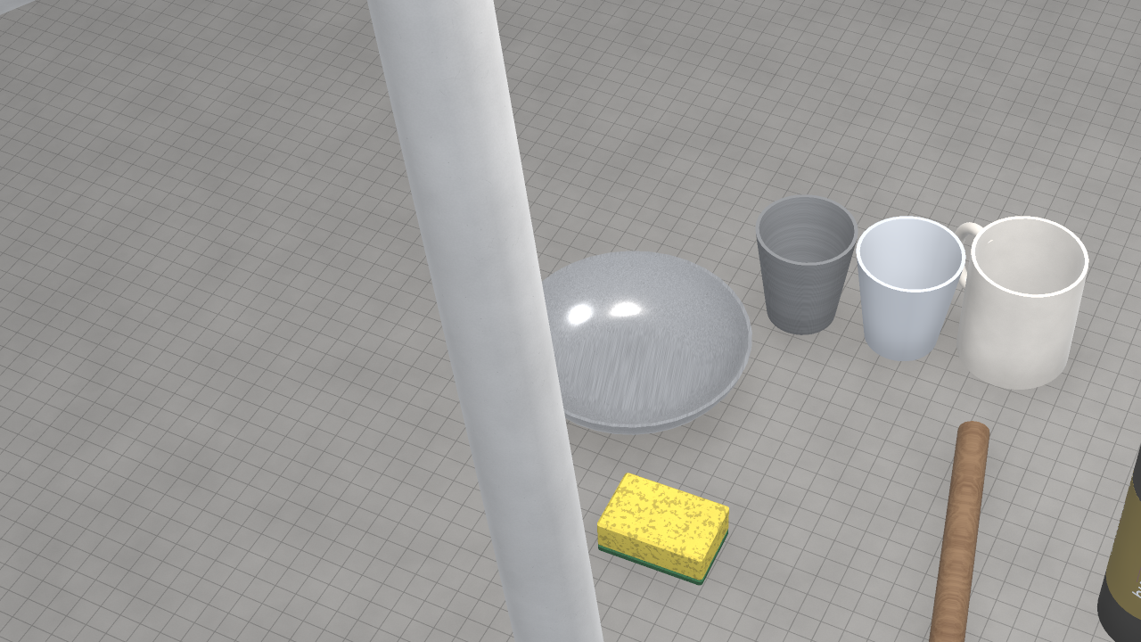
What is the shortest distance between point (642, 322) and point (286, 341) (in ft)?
0.986

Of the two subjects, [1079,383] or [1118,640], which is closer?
[1118,640]

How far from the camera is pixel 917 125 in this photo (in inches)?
70.24

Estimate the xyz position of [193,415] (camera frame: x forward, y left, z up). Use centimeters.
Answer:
(157.3, 30.8, -7.8)

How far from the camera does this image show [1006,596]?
1.421 m

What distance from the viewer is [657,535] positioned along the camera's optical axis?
143.0 centimetres

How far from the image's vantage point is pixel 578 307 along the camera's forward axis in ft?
5.296

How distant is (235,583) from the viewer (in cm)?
145.6

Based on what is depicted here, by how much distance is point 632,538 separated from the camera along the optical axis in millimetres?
1432

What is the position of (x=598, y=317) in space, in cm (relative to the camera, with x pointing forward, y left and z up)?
(161.7, -2.4, 0.3)

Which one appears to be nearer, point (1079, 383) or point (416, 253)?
point (1079, 383)

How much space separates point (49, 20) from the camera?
1.945m

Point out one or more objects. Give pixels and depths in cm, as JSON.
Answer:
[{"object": "cup", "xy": [911, 267], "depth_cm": 159.2}, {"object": "bowl", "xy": [644, 341], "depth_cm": 160.5}]

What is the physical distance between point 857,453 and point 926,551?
0.106 m

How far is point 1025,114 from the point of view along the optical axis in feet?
5.868

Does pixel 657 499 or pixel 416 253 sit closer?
pixel 657 499

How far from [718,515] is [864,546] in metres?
0.115

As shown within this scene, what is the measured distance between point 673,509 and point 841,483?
0.145 m
